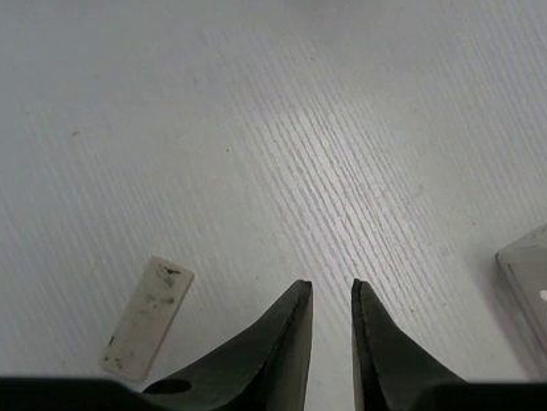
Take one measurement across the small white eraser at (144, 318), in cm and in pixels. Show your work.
True size: about 2.2 cm
Edges: (125, 309), (167, 330)
Size in pixels = sqrt((167 - 125)^2 + (330 - 309)^2) = 47 px
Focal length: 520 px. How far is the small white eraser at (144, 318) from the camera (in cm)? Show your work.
Depth = focal length * true size / size in pixels = 520 * 2.2 / 47 = 24.3 cm
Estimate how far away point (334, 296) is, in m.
0.260
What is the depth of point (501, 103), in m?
0.285
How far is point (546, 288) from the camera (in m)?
0.246
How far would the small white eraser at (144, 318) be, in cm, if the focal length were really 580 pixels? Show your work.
Depth = focal length * true size / size in pixels = 580 * 2.2 / 47 = 27.1 cm
